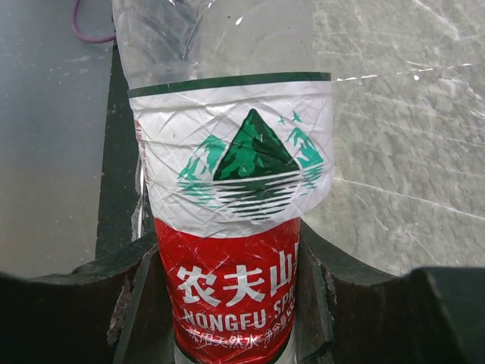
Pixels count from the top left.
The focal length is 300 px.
From where the picture was taken, the bottle seen at (231, 108) is about 67 millimeters away.
